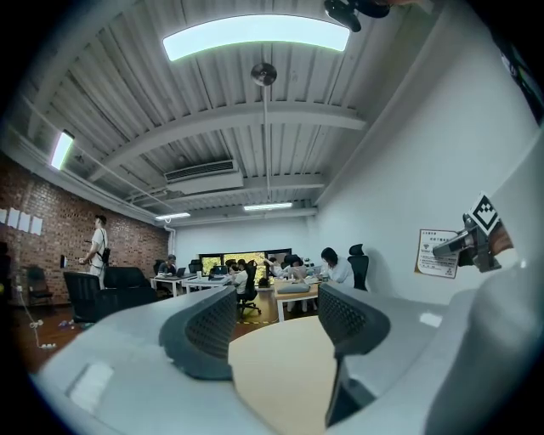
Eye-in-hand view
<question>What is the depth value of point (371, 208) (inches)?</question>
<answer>Point (371, 208) sits about 62.4 inches away.</answer>
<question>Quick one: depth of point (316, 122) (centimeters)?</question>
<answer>Roughly 123.0 centimeters.</answer>
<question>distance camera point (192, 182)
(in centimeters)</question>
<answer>It's about 204.5 centimeters away.</answer>
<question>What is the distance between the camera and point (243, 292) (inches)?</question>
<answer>About 87.3 inches.</answer>
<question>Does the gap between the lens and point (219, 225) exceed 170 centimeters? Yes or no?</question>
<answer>Yes</answer>
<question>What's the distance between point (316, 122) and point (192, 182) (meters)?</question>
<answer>2.192 meters</answer>
